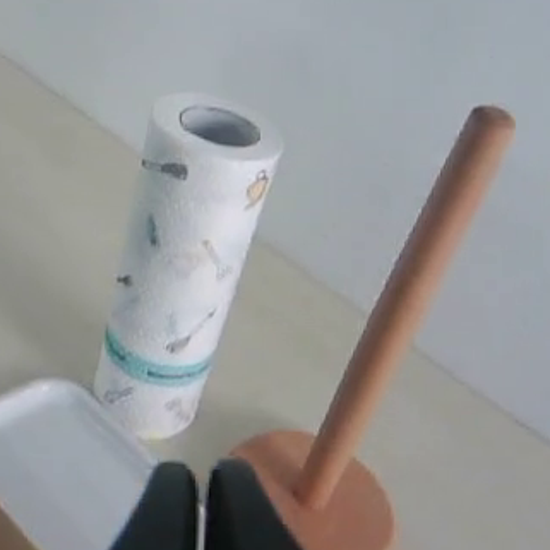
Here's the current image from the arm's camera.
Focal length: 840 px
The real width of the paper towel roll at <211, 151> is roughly 7.5 centimeters.
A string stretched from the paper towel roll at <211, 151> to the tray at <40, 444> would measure 25.3 centimeters.
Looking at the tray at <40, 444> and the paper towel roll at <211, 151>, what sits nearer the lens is the paper towel roll.
